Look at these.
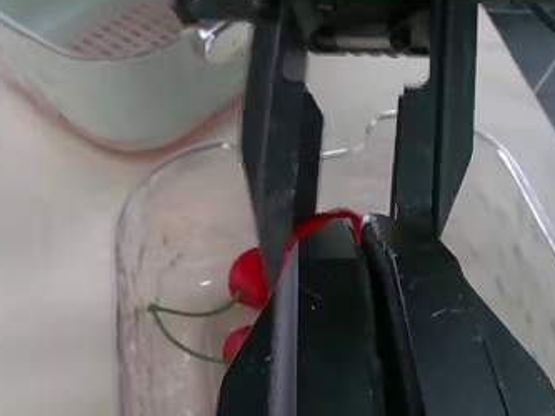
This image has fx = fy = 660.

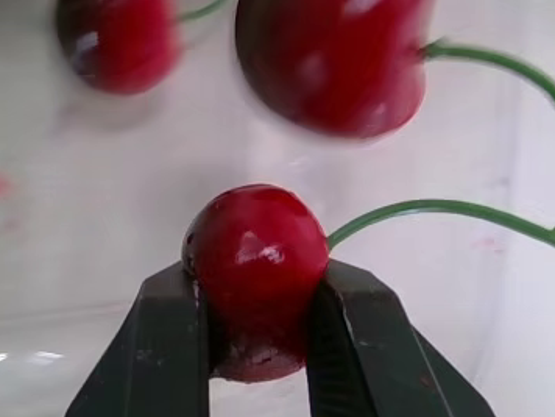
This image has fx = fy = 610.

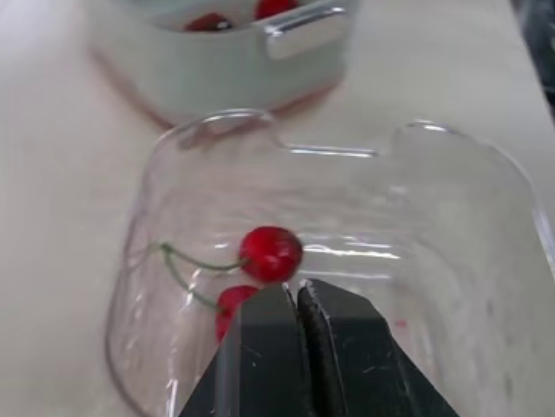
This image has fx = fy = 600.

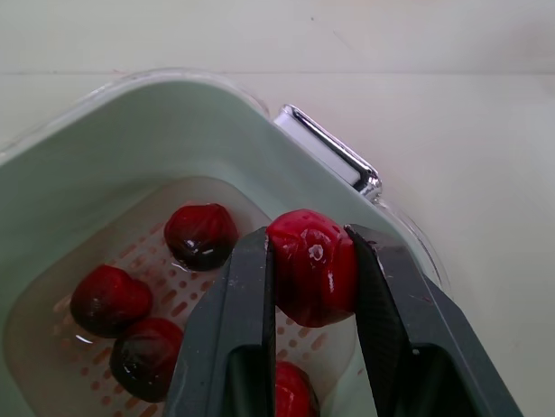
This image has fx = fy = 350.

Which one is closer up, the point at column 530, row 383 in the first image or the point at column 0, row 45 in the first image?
the point at column 530, row 383 in the first image
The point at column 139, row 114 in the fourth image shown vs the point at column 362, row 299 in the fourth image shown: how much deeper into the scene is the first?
approximately 6.0 centimetres
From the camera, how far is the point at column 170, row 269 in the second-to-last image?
approximately 27.6 centimetres
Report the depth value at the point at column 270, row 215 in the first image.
approximately 13.9 centimetres
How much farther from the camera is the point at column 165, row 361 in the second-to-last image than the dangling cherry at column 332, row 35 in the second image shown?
15.4 centimetres
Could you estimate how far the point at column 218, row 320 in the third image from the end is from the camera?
approximately 8.6 centimetres
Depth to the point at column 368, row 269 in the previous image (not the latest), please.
approximately 29.4 centimetres
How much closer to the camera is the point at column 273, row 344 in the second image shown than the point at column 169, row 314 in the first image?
19.3 centimetres
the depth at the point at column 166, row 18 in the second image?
approximately 13.9 centimetres
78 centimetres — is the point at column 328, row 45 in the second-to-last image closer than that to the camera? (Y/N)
Y
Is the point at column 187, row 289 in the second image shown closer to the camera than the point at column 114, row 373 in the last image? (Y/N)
Y
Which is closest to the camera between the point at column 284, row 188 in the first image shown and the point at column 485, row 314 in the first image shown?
the point at column 485, row 314 in the first image shown
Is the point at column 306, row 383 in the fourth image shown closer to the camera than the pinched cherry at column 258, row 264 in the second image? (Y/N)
N
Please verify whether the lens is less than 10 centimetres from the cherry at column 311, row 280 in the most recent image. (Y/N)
Y
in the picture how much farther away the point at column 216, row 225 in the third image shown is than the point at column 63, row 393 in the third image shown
approximately 7.0 centimetres
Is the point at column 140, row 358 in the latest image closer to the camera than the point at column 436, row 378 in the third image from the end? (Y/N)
N
